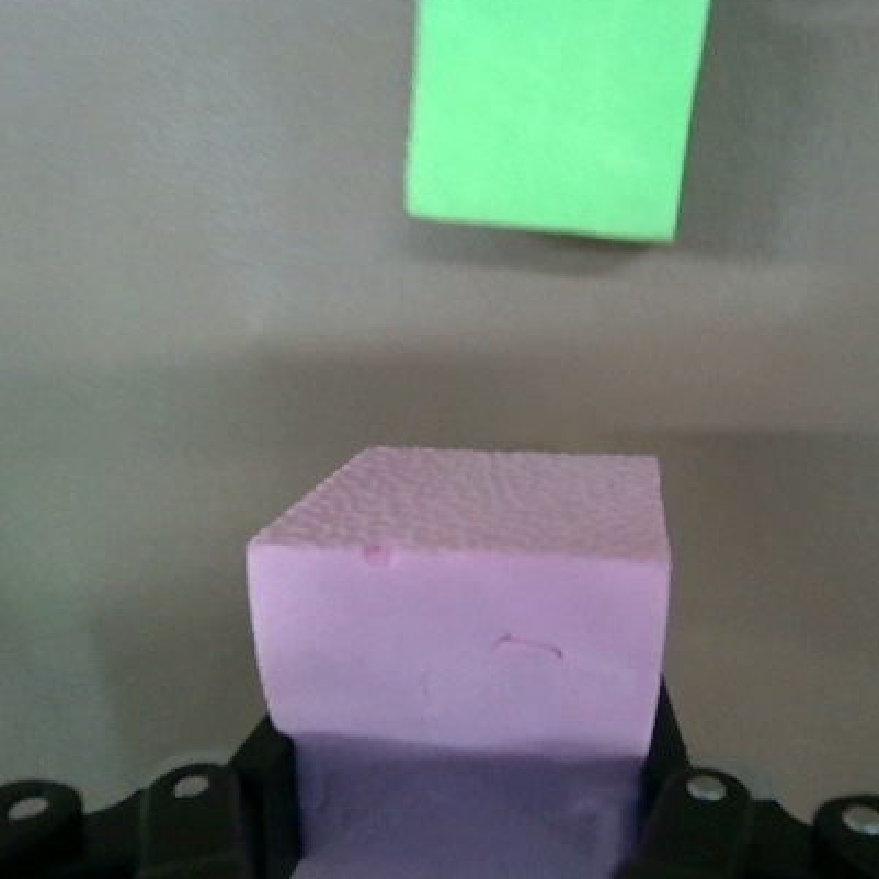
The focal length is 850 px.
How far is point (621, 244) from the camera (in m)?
0.240
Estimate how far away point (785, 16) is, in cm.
21.7
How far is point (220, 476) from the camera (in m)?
0.290
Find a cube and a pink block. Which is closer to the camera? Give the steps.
Cube: at (562, 27), depth ≈ 17.2 cm
Pink block: at (461, 608), depth ≈ 10.9 cm
Comparison: 10.9 < 17.2
Answer: pink block
